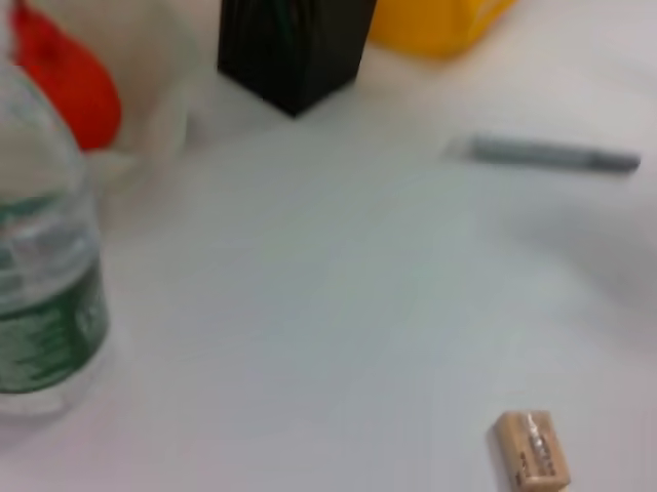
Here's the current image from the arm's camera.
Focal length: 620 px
At full length, the knife @ 554,153 measures close to 0.127 m.
The knife @ 554,153 has a width of 0.018 m.
Measured from the camera, the pen holder @ 293,46 is 0.376 m away.
